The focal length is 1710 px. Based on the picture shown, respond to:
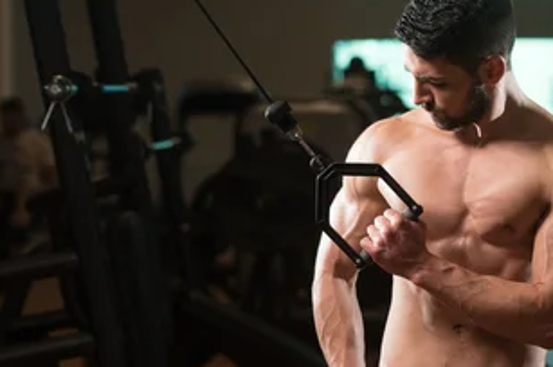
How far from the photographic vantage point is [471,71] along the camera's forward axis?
77.6 inches

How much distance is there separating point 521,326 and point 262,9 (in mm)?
2228

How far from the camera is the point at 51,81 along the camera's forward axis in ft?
10.9

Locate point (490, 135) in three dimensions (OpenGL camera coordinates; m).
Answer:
(0.26, 0.06, -2.04)

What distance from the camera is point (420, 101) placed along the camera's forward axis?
201cm

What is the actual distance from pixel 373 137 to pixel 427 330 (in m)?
0.25

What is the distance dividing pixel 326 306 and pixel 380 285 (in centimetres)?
193

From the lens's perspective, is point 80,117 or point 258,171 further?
point 258,171

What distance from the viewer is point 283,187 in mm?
5262

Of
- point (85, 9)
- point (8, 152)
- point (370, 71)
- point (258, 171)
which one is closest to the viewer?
point (85, 9)

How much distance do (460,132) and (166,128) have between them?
9.94 feet

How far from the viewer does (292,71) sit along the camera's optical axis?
20.2 ft

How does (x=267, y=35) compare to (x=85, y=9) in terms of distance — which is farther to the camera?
(x=85, y=9)

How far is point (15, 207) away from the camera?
8.32 m

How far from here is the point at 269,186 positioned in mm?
5375

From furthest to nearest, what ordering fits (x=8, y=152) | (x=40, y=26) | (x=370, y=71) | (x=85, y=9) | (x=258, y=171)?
(x=8, y=152) → (x=370, y=71) → (x=258, y=171) → (x=85, y=9) → (x=40, y=26)

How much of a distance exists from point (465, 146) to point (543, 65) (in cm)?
91

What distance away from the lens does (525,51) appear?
2547mm

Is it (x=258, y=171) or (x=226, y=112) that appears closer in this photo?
(x=258, y=171)

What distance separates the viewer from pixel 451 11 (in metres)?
1.96

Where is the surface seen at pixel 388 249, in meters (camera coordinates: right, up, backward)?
(0.12, -0.07, -1.91)

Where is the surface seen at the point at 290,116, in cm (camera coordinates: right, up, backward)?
(2, 8, -202)

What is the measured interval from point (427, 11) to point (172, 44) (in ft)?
12.1
